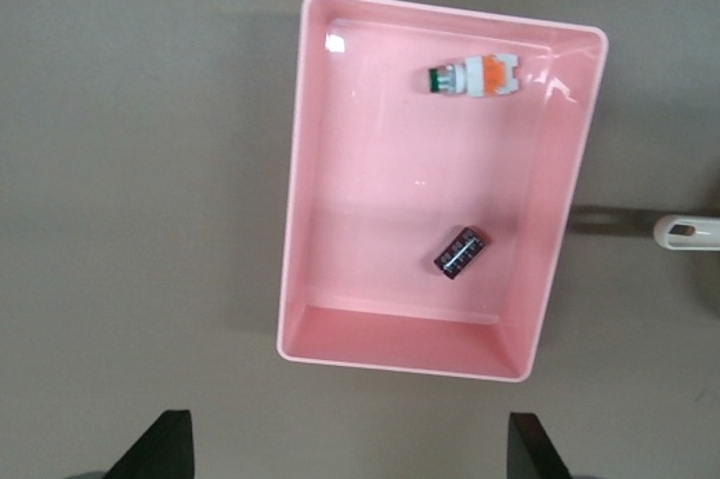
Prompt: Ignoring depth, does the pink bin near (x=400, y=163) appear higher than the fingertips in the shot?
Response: yes

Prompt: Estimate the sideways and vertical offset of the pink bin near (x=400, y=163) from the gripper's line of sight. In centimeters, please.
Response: 2.6 centimeters to the right / 10.8 centimeters up

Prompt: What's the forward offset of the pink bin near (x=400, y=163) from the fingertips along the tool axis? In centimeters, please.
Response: 39.2 centimeters

